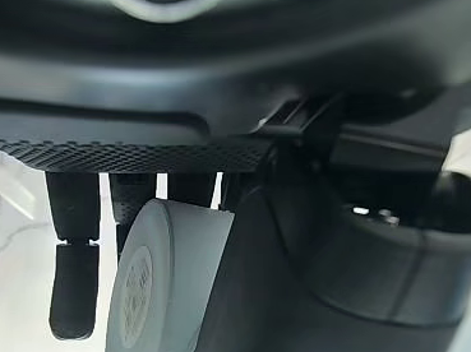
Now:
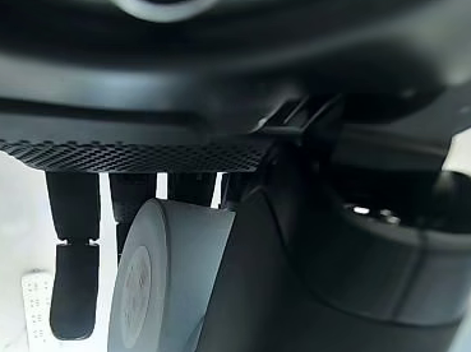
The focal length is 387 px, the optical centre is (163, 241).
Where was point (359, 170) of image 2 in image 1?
on the gripper
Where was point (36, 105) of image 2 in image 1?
on the gripper
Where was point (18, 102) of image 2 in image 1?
on the gripper
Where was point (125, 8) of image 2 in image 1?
moved
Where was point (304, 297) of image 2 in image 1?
on the gripper
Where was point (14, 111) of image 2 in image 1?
on the gripper
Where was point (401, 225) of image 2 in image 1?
on the gripper
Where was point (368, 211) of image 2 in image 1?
on the gripper
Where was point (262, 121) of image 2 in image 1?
on the gripper
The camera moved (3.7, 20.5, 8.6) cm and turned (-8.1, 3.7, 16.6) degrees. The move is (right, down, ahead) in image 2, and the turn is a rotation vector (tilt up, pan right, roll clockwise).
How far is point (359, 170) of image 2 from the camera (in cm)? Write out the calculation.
In image 1: it moves with the camera, so can't triangulate
Depth by eye ≈ 6.0 cm
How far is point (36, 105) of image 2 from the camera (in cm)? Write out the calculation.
In image 1: it moves with the camera, so can't triangulate
Depth by eye ≈ 6.2 cm
